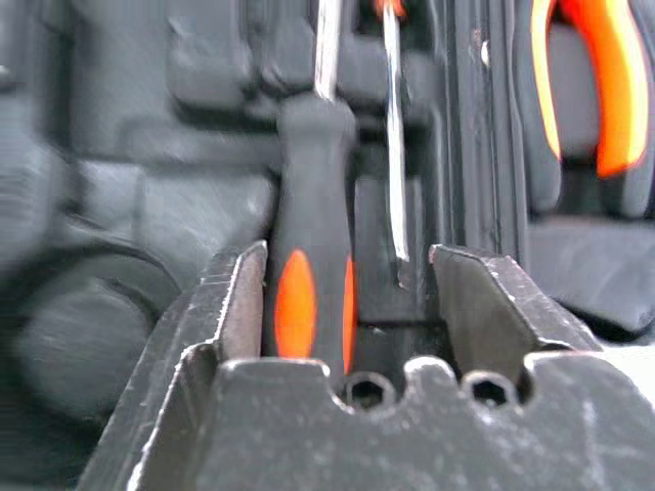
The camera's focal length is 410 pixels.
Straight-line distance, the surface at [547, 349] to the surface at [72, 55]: 6 in.
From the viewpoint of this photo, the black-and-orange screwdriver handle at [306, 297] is 4 in away.
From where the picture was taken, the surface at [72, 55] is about 5 in away.
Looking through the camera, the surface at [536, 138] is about 5 in away.
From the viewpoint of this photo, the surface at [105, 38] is 5 in away.
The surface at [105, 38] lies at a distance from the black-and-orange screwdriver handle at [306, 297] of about 4 in.
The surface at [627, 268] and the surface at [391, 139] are 3 in apart.
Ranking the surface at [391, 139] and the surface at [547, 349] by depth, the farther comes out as the surface at [391, 139].
